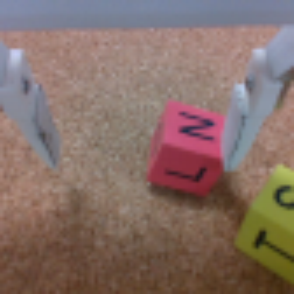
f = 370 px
In pixel coordinates with the origin at the top-left and y increasing downward, which has the smaller y value: the pink block at pixel (187, 152) or the yellow block at pixel (264, 232)?
=> the pink block
To put a marker next to the yellow block at pixel (264, 232) on the side farthest from the pink block at pixel (187, 152), should it go on the right or left of the yellow block at pixel (264, 232) in the photo?
=> right
If the yellow block at pixel (264, 232) were pushed toward the left edge of the photo, would it get horizontally farther from the pink block at pixel (187, 152)?
=> no
